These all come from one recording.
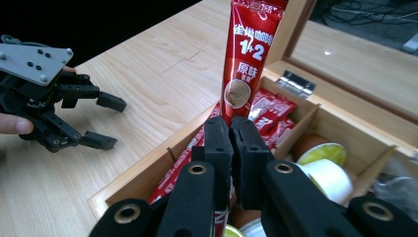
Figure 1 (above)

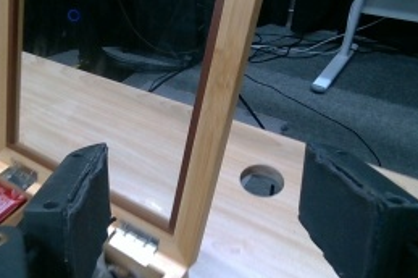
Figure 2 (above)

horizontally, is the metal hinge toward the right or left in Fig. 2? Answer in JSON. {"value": "left"}
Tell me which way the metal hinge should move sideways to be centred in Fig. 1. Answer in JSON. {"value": "left"}
